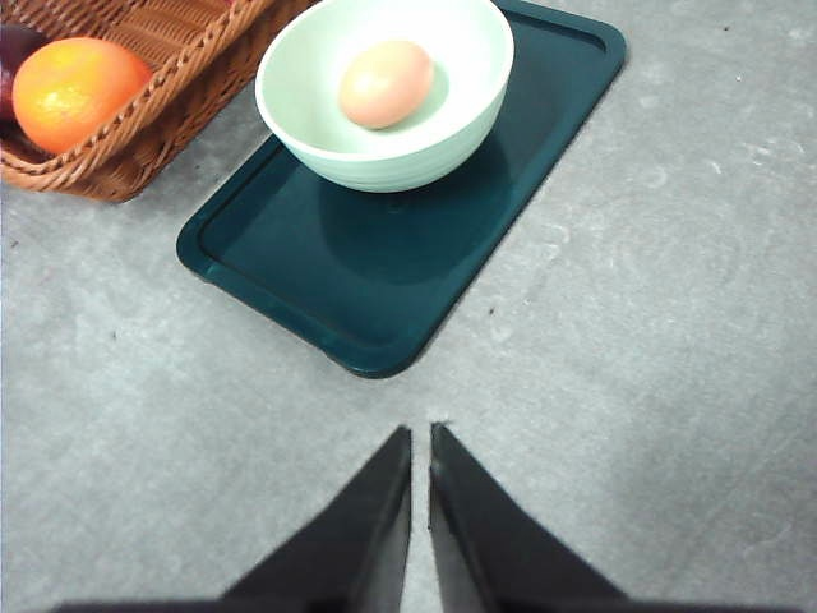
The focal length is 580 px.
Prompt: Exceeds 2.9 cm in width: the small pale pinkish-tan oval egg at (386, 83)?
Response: yes

